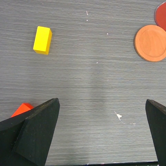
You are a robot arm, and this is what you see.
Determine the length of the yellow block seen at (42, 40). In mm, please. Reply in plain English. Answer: Around 55 millimetres long.
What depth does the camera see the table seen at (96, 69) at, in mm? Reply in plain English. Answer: It's roughly 334 millimetres from the lens.
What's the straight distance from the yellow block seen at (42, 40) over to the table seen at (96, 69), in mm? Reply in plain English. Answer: About 125 millimetres apart.
